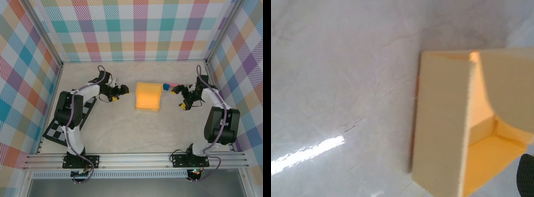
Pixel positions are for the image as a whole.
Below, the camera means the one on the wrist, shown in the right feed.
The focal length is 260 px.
**Question:** Compute the distance along the gripper's forward axis from the finger tips to the paper box @ (x=441, y=121). Reply in plain English.
**Answer:** In the gripper's forward direction, the gap from the tips to the paper box @ (x=441, y=121) measures 3.0 inches.

**Question:** For this frame, decide whether the end effector is aligned with the paper box @ (x=441, y=121) to within 1.6 inches. True or false?
**Answer:** False.

